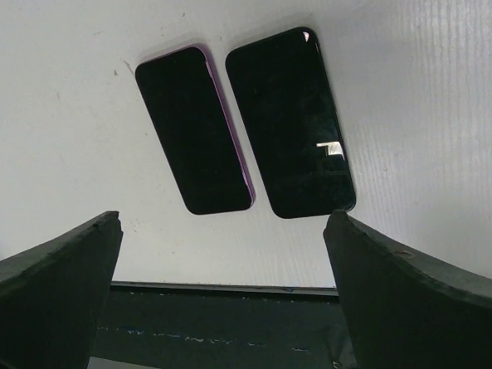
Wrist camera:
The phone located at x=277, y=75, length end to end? ~14.6 centimeters
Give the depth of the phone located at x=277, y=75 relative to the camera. ~26.6 centimeters
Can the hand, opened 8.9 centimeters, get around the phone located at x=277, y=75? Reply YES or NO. YES
